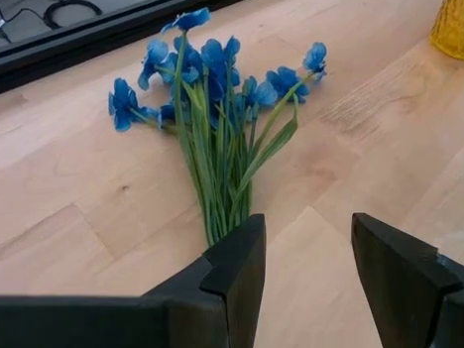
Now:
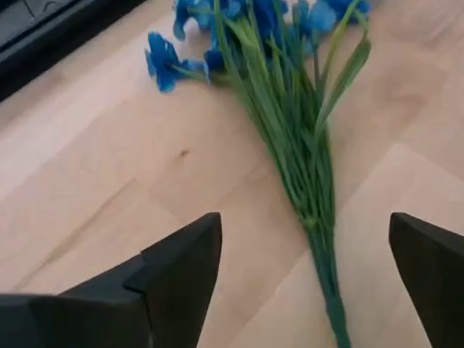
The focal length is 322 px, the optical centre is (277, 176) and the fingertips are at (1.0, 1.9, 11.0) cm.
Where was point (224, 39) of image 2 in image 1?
[179, 97]
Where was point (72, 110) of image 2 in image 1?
[26, 132]
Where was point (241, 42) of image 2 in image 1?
[191, 103]
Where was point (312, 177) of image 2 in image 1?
[230, 227]
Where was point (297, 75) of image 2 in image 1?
[236, 137]
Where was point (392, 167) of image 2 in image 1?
[300, 226]
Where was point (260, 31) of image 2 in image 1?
[210, 97]
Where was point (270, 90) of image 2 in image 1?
[208, 146]
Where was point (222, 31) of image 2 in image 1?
[179, 90]
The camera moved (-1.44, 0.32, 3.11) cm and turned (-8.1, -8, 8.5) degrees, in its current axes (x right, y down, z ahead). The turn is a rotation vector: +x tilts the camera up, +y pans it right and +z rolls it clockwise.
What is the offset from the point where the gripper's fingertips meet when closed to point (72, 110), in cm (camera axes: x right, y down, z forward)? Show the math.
Same point in image 1: (26, 132)
Lens distortion: small
Corrected for the turn = (26, 132) rotated by (8.1, 8, -8.5) degrees = (81, 123)
Shift in y = 123 - 110 = 13 px
Pixels from centre = 123 - 176 = -53 px
Depth = (focal length * move down - pixels from centre * move ahead) / shift = (322 * 0.32 - (-53) * 3.11) / 13 = (103.04 - (-164.83)) / 13 = 267.87 / 13 = 20.6 cm
Right of the camera = (x - centre x) * depth / focal length = (72 - 277) * 20.6 / 322 = -13.1 cm
Down from the camera = (y - centre y) * depth / focal length = (110 - 176) * 20.6 / 322 = -4.2 cm
From the fingertips = (right, down, depth) - fingertips = (-13.1, -4.2, 20.6) - (1.0, 1.9, 11.0) = (-14.1, -6.1, 9.6) cm
If I closed now, would that point be between the fingertips? no
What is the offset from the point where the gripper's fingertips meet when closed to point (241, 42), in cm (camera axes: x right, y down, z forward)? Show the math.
Same point in image 1: (191, 103)
Lens distortion: small
Corrected for the turn = (191, 103) rotated by (8.1, 8, -8.5) degrees = (222, 67)
Shift in y = 67 - 42 = 25 px
Pixels from centre = 67 - 176 = -109 px
Depth = (focal length * move down - pixels from centre * move ahead) / shift = (322 * 0.32 - (-109) * 3.11) / 25 = (103.04 - (-338.99)) / 25 = 442.03 / 25 = 17.7 cm
Right of the camera = (x - centre x) * depth / focal length = (241 - 277) * 17.7 / 322 = -2.0 cm
Down from the camera = (y - centre y) * depth / focal length = (42 - 176) * 17.7 / 322 = -7.4 cm
From the fingertips = (right, down, depth) - fingertips = (-2.0, -7.4, 17.7) - (1.0, 1.9, 11.0) = (-3.0, -9.3, 6.7) cm
If I closed now, would that point be between the fingertips? no
